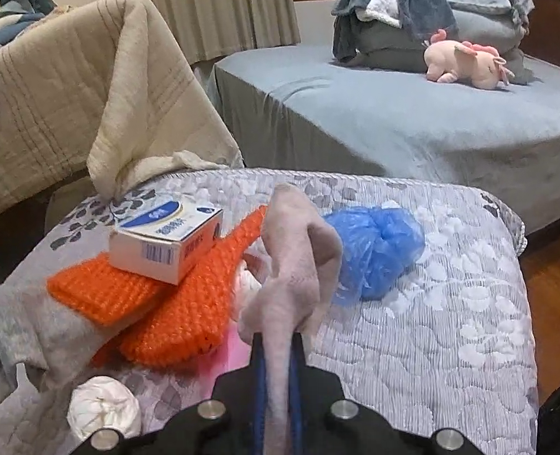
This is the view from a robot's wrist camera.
Tell me how far into the scene the quilted bed seen at (441, 342) sits, measured from the camera. Report lengths in centimeters.
Answer: 21.1 cm
the depth at the white paper ball seen at (105, 406), in centimeters?
Answer: 16.3 cm
Let me know the depth of the crumpled blue plastic bag seen at (377, 245). Report lengths in centimeters.
Answer: 24.3 cm
At what distance from the camera does the blue bed seen at (413, 120) appear, in centimeters?
Answer: 63.8 cm
